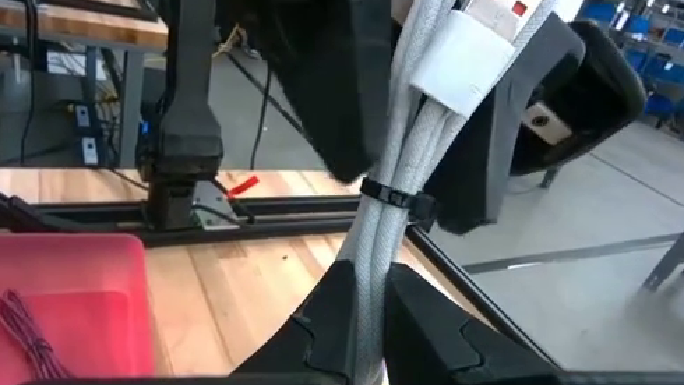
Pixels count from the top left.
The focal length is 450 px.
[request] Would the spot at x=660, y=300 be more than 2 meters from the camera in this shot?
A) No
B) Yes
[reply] B)
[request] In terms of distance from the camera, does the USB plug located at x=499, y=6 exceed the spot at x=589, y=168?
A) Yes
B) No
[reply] B)
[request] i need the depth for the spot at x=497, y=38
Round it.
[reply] 0.1 meters.
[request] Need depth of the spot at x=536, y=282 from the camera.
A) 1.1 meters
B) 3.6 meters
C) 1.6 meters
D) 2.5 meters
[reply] D)
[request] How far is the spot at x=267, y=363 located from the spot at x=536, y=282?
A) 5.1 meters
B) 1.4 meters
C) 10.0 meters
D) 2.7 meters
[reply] D)
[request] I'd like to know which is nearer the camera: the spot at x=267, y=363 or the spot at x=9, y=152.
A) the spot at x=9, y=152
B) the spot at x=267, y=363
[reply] B)
